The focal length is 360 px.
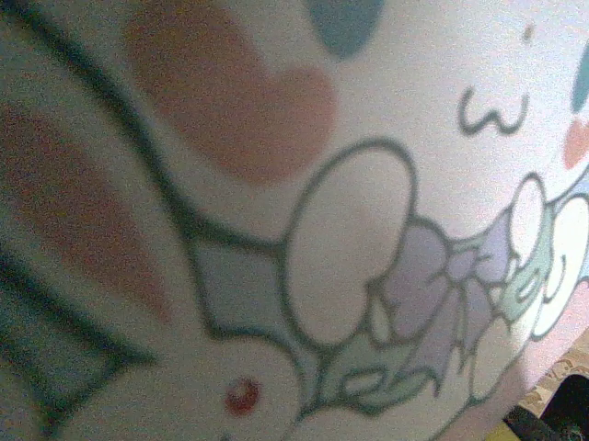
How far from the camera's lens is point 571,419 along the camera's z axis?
123mm

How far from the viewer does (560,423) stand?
126 millimetres
